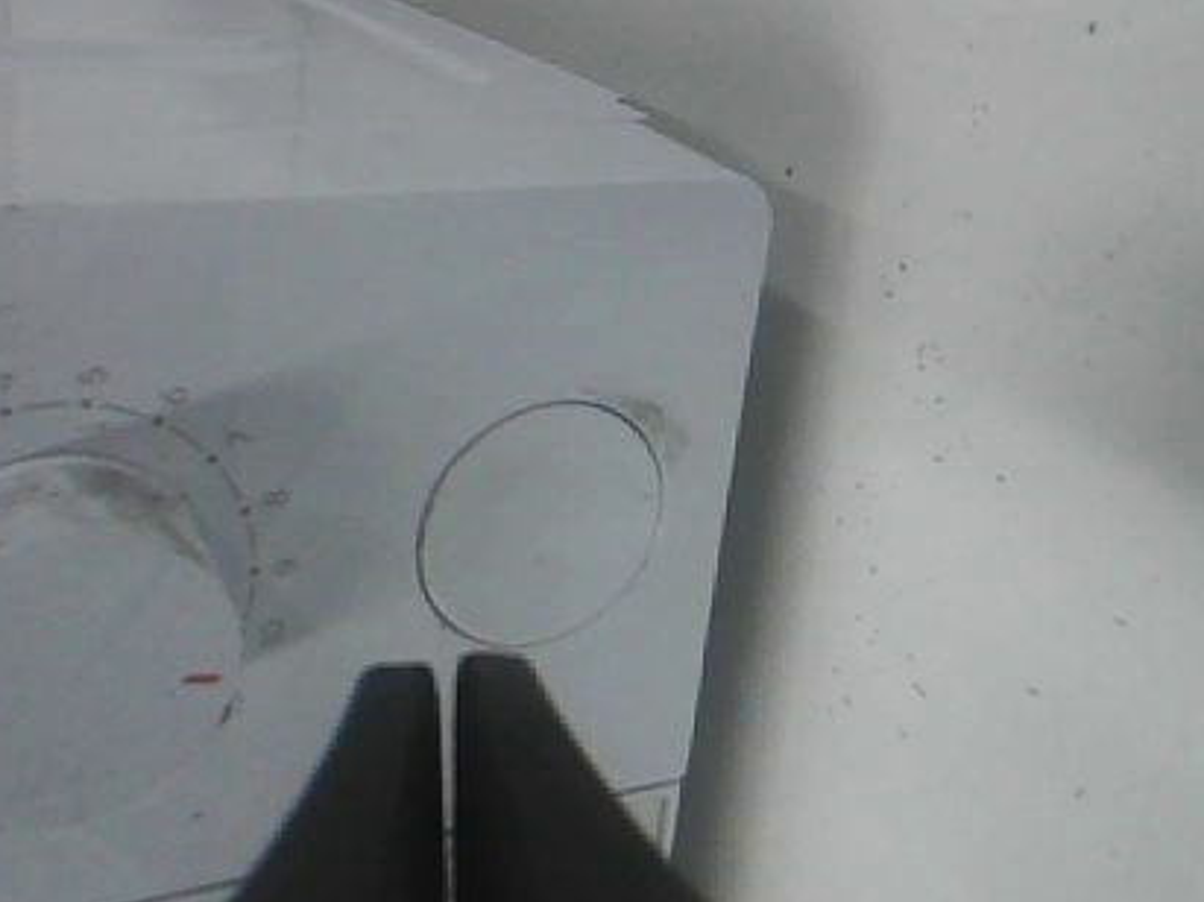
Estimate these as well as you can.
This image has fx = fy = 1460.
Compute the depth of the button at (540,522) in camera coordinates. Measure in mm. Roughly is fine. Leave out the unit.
186
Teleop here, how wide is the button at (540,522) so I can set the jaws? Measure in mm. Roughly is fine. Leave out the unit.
35
